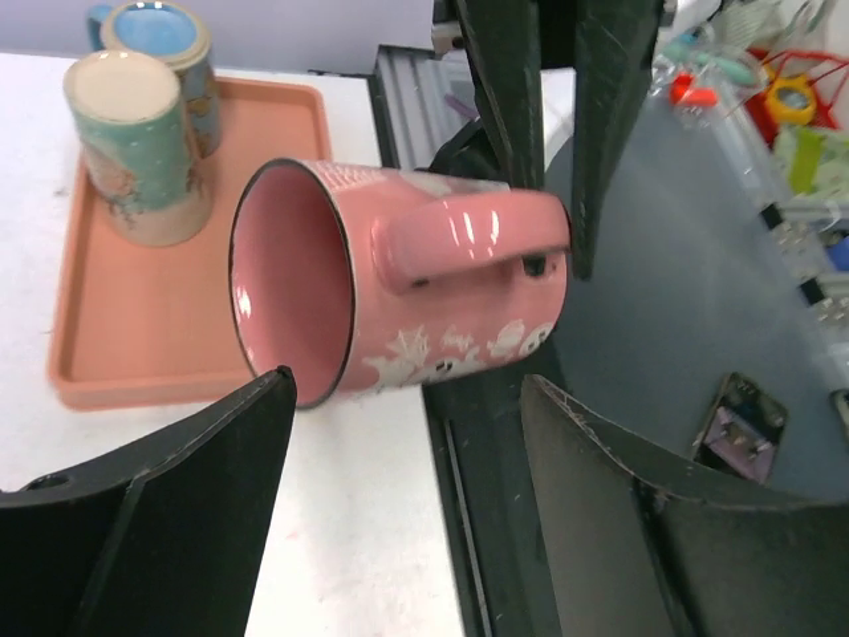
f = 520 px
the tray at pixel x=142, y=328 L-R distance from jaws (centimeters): 23.2 left
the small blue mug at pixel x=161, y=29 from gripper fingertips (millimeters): 436
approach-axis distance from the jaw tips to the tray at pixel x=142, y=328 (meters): 0.188
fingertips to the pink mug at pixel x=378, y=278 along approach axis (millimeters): 22
